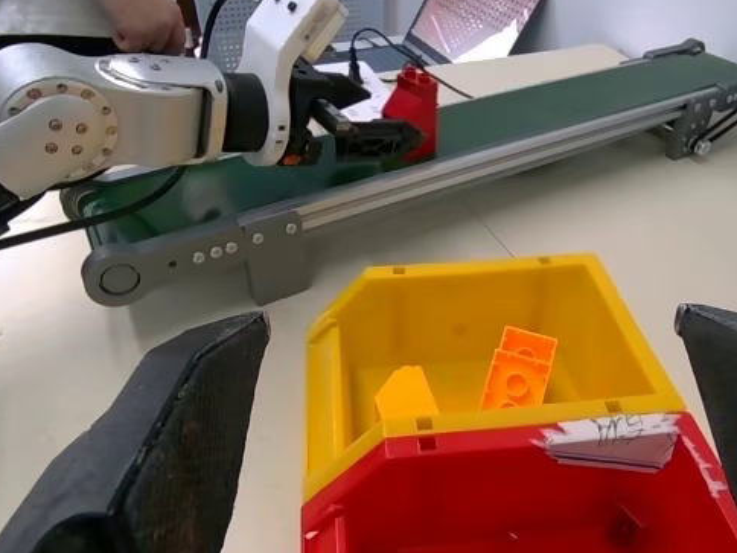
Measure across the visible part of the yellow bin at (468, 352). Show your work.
Physical size ≈ 17.7 cm
Edge pixels: (307, 391), (629, 314)
Apparent size = √((629 - 307)² + (391 - 314)²) = 331 px
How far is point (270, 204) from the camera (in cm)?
40.7
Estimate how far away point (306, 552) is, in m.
0.251
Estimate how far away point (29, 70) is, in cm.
27.9
